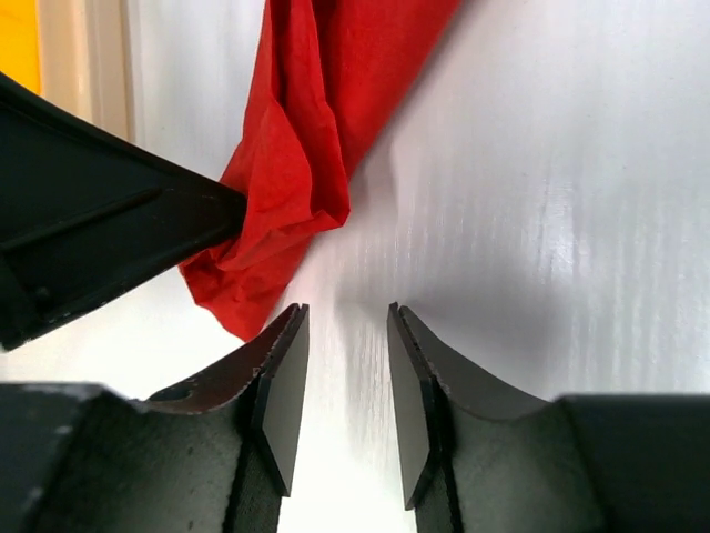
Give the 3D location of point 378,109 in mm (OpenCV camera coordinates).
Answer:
(7, -51, 141)

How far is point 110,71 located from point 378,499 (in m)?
0.242

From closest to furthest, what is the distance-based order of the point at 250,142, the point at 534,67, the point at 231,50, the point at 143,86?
1. the point at 534,67
2. the point at 250,142
3. the point at 231,50
4. the point at 143,86

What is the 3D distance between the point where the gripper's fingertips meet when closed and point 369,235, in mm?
32

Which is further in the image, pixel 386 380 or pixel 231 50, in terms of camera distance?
pixel 231 50

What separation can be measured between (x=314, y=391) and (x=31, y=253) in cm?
10.9

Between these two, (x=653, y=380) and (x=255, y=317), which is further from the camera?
(x=255, y=317)

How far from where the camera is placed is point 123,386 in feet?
0.829

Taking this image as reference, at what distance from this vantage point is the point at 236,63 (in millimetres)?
192

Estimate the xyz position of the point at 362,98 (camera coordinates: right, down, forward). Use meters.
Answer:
(0.002, -0.054, 0.139)

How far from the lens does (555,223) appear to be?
0.128m

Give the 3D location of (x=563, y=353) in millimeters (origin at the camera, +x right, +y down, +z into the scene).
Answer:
(62, 26, 129)

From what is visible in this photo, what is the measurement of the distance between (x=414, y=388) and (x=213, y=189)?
10.0 centimetres

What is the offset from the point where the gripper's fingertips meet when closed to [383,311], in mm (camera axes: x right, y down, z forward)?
(13, -1, 11)

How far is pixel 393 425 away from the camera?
16.0 centimetres

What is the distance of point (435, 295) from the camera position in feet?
0.490

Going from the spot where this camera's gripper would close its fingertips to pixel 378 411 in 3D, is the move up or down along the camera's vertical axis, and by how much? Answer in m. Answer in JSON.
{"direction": "down", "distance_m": 0.037}

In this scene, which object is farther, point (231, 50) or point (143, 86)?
point (143, 86)

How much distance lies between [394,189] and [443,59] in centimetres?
4.6

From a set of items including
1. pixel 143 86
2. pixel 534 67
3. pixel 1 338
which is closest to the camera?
pixel 1 338

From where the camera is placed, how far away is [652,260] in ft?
0.381

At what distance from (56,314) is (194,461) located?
3.46 inches

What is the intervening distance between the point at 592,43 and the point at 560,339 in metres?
0.085

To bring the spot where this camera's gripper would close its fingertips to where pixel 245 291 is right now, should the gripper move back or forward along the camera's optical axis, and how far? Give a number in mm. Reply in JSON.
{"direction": "forward", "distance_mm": 20}

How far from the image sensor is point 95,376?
26.9cm

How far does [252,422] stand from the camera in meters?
0.078

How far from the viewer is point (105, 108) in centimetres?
22.2
